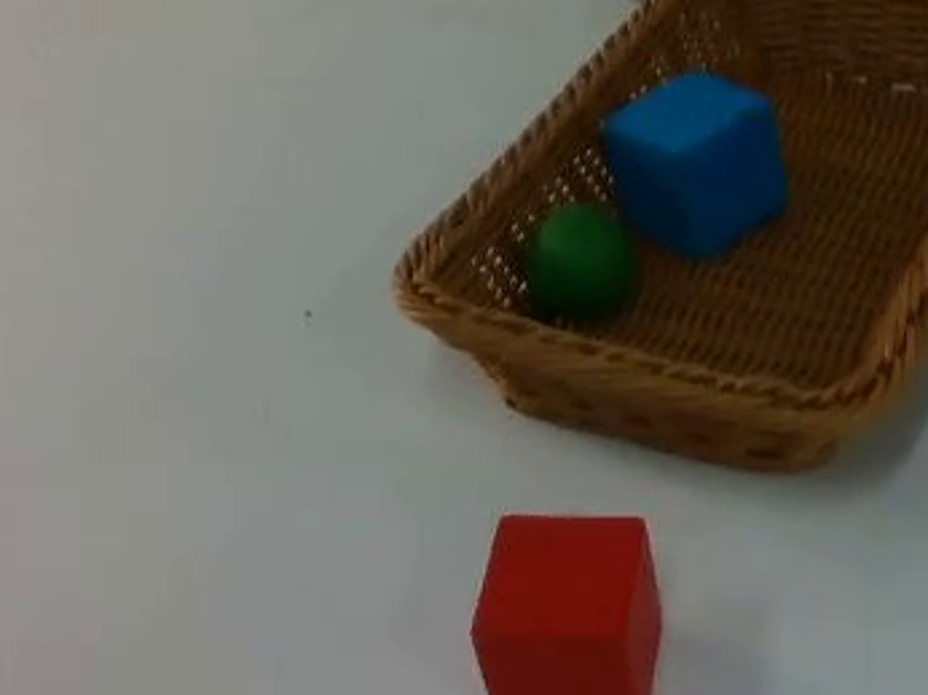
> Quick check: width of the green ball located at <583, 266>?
4.2 centimeters
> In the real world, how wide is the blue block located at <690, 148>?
6.7 centimeters
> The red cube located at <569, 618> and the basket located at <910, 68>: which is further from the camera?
the basket
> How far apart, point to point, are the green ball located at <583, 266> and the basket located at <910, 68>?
21.5 centimeters
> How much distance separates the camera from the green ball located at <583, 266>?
61.1 centimeters
